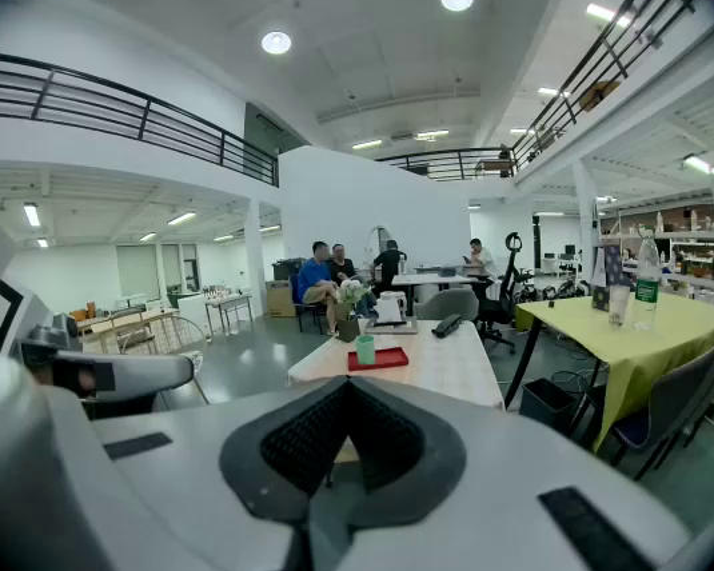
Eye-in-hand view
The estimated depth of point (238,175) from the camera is 2.90 m.
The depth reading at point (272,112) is 3.34 m.
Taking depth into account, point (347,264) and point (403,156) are 3.74 m apart.
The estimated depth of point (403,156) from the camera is 4.67 m.
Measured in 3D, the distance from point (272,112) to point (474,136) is 5.17 m.
